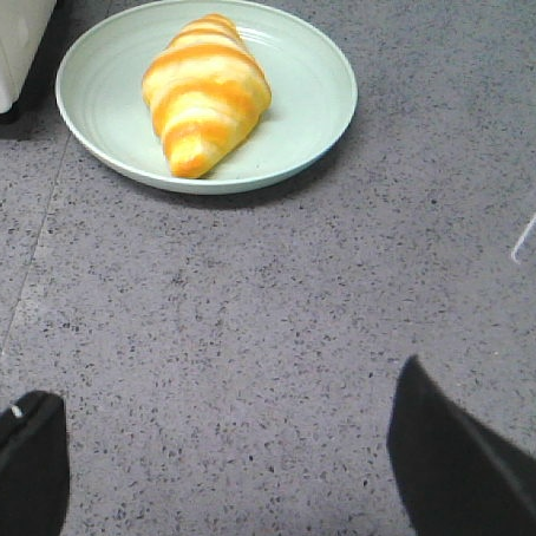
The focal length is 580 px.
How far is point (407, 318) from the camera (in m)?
0.313
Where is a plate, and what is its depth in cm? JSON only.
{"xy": [309, 76], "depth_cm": 41.7}
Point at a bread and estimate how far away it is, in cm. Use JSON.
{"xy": [206, 89], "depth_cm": 35.4}
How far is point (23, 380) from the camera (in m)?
0.287
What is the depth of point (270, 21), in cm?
43.7
